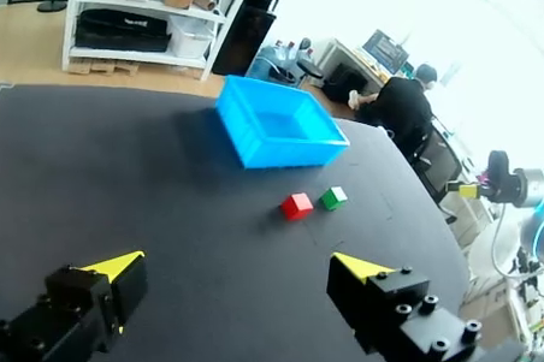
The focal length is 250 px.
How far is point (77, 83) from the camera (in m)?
1.338
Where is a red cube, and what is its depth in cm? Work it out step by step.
Location: (296, 206)
Edge pixels: (287, 217), (307, 196)
Size in pixels = sqrt((307 - 287)^2 + (217 - 196)^2) = 29 px
Physical size ≈ 4.4 cm
Distance from the camera = focal length * physical size / size in pixels = 250 * 4.4 / 29 = 37.9 cm
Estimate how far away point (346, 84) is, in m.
2.812
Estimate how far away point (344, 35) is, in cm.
252.2
